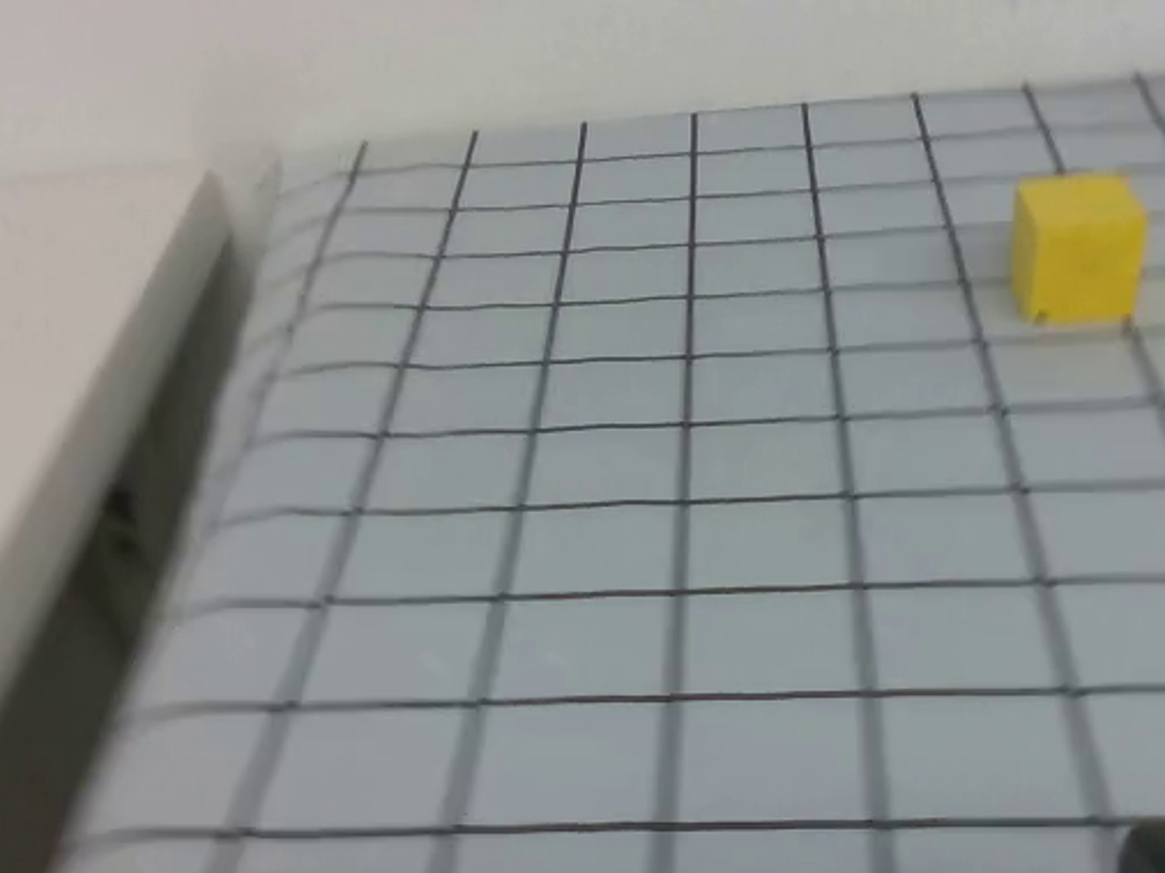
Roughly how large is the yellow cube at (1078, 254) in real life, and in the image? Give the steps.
Actual span ≈ 4.9 cm
Edges: (1078, 173), (1078, 323)
Span in pixels = 323 - 173 = 150 px
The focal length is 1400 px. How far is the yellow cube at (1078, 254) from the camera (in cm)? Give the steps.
Depth = focal length × actual span / span in pixels = 1400 × 4.9 / 150 = 45.7 cm
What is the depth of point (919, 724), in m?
0.33
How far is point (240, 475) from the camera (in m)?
0.43
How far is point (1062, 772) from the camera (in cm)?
31.7
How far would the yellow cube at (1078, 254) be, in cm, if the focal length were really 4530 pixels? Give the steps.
Depth = focal length × actual span / span in pixels = 4530 × 4.9 / 150 = 148.0 cm
